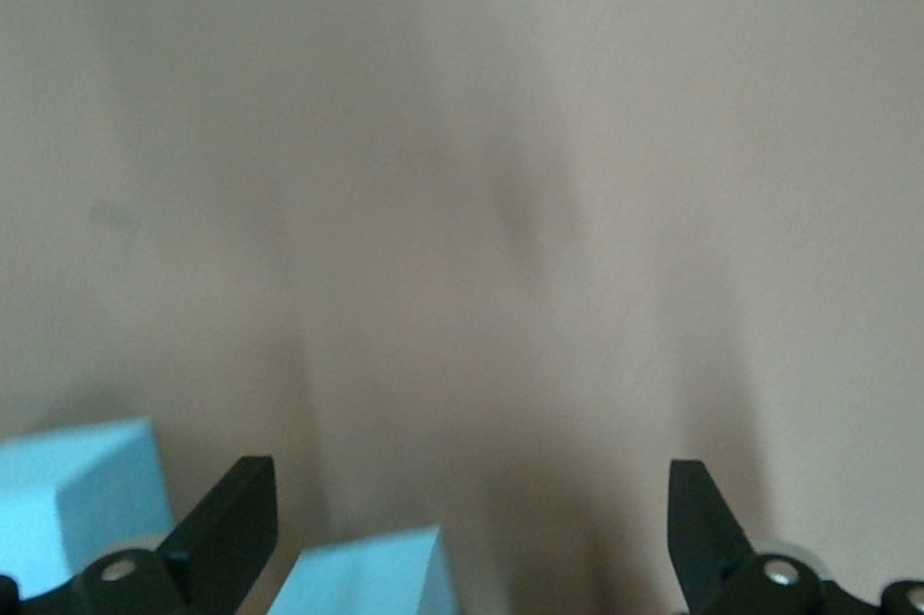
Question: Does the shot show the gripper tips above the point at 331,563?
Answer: Yes

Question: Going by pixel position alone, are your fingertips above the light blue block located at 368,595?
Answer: Yes

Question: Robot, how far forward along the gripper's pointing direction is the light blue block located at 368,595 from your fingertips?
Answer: 0.059 metres

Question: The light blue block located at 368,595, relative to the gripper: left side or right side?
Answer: Left

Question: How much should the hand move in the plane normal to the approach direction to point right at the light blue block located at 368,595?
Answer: Left 0.040 metres / down 0.064 metres

